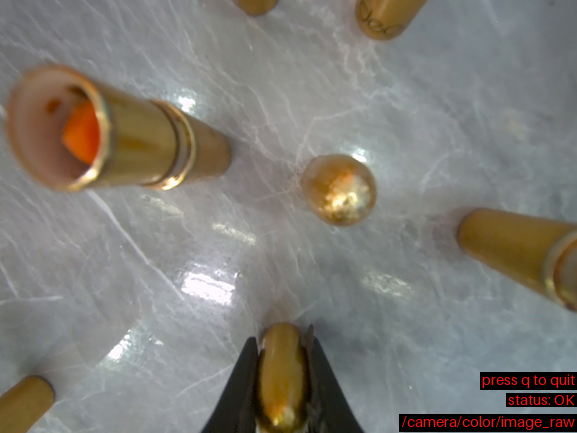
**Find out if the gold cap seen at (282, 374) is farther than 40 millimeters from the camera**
Yes.

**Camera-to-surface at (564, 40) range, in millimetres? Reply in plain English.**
It's roughly 80 millimeters from the lens.

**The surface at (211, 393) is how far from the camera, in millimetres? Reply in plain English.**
108 millimeters, roughly.

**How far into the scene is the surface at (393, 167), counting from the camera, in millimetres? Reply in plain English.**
I'd estimate 89 millimeters.

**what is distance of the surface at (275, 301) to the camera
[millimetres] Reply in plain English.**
It's 99 millimeters away.

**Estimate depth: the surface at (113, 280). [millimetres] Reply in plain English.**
The depth is 101 millimeters.

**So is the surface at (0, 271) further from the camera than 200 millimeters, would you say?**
No.

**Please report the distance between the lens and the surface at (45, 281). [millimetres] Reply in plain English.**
Somewhere near 102 millimeters.

